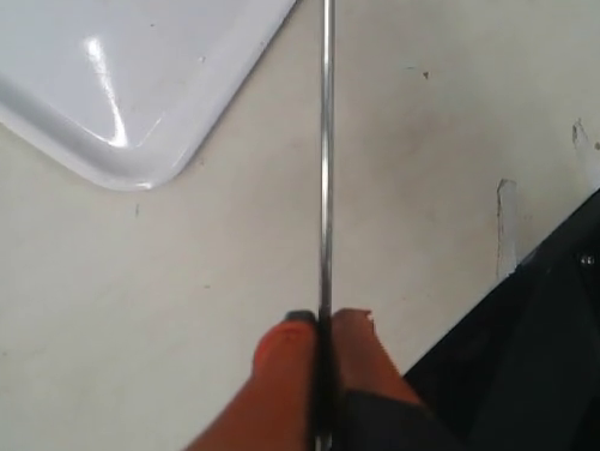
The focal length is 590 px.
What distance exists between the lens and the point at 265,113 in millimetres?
306

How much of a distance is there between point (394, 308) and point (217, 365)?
115 millimetres

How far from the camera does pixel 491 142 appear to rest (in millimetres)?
402

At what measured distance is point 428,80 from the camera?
37.0 centimetres

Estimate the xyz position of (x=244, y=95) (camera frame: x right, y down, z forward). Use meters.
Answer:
(-0.028, -0.066, 0.299)

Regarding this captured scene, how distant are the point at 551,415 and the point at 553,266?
0.364 feet

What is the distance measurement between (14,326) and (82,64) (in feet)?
0.368

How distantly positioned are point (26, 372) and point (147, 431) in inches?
2.29

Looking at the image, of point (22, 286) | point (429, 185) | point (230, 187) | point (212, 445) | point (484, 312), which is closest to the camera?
point (212, 445)

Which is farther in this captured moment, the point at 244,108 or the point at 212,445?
the point at 244,108

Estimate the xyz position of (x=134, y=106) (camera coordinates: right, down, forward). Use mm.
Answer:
(-75, -54, 268)

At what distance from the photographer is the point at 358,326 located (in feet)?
0.358

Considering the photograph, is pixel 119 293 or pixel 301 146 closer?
pixel 119 293

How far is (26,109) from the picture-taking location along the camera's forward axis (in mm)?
245

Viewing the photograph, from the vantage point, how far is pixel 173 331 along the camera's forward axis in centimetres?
27.6

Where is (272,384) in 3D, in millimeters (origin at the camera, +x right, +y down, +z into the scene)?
(-4, 23, 89)

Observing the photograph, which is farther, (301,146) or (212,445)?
(301,146)

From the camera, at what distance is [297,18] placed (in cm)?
31.8

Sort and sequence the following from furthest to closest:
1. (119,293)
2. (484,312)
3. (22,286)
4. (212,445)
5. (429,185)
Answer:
(484,312) → (429,185) → (119,293) → (22,286) → (212,445)

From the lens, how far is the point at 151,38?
0.274m

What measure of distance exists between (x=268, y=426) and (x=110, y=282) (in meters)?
0.200

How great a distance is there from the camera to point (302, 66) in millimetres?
318

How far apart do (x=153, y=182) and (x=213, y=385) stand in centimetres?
10.0
